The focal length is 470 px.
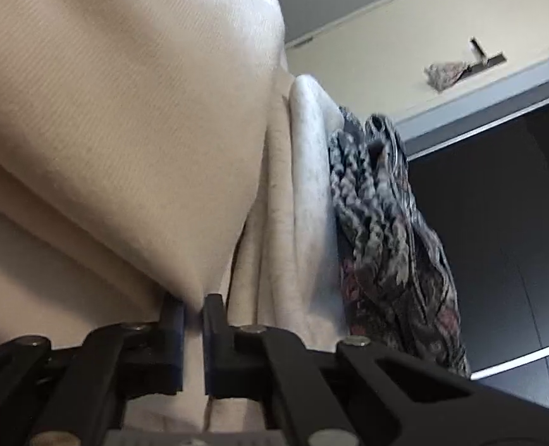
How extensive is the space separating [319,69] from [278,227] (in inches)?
79.77

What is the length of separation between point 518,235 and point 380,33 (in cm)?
117.9

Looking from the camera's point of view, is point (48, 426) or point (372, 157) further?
point (372, 157)

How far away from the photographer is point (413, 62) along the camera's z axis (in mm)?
1839

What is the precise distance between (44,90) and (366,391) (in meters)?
0.11

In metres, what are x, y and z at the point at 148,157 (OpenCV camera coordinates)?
(-0.042, -0.022, 0.153)

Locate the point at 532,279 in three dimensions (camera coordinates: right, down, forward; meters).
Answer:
(0.755, 0.172, 1.221)

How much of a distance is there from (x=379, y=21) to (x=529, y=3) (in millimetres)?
741

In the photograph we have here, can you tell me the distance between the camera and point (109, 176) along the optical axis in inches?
5.45

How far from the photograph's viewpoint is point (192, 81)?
0.18 meters

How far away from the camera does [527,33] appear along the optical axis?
1.59 metres

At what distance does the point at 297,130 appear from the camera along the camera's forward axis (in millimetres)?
274

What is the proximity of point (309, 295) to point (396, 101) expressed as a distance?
169.6cm

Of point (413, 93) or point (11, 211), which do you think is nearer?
point (11, 211)

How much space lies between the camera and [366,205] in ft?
0.82

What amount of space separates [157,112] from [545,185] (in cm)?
151.2

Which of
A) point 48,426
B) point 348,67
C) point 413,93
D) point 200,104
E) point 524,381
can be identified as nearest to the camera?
point 48,426

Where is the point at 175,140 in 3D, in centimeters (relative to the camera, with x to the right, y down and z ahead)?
(-3.5, -3.0, 16.7)

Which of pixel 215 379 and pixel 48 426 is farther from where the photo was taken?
pixel 215 379

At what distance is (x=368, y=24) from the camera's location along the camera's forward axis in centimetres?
210.8

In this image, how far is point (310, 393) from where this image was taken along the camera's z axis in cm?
7.3

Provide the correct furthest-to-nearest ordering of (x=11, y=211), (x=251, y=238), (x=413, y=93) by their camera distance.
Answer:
(x=413, y=93), (x=251, y=238), (x=11, y=211)

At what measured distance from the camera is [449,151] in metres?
1.60
